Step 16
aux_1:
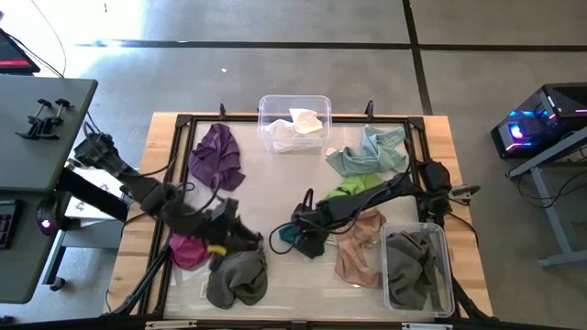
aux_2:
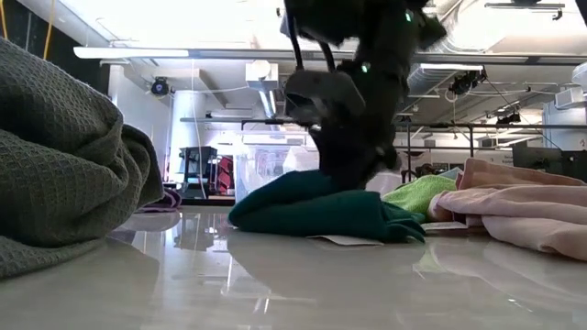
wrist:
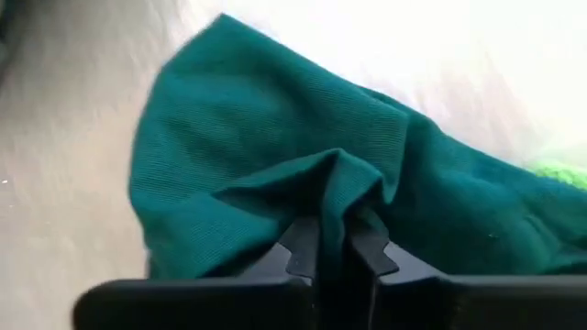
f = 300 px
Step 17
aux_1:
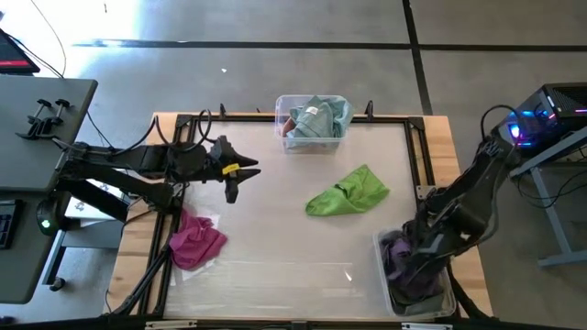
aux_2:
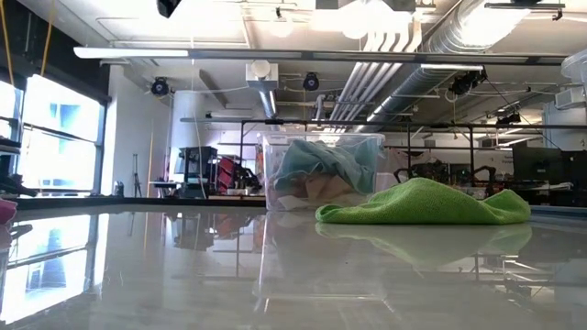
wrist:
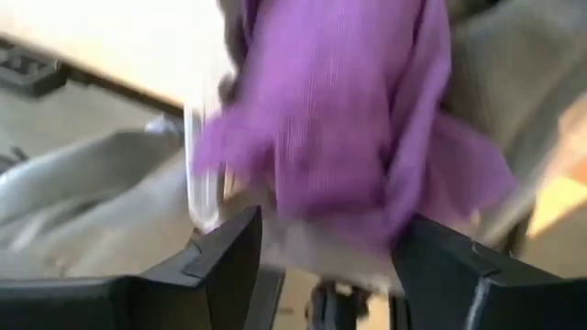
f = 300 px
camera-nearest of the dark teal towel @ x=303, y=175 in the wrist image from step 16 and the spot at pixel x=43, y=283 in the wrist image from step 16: The dark teal towel @ x=303, y=175 in the wrist image from step 16
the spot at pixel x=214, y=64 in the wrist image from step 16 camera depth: 119 mm
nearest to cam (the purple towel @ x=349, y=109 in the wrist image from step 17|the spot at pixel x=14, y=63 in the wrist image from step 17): The purple towel @ x=349, y=109 in the wrist image from step 17
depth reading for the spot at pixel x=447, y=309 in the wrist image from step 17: 70 mm
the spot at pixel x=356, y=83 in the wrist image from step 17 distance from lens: 94 mm
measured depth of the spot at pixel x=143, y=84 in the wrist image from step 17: 339 mm
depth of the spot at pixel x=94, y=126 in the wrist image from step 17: 366 mm
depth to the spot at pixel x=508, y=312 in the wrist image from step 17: 52 mm
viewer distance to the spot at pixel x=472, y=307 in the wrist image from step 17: 62 mm
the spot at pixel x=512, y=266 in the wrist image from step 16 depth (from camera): 101 mm
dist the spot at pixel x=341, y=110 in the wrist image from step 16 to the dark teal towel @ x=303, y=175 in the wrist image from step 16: 27 mm
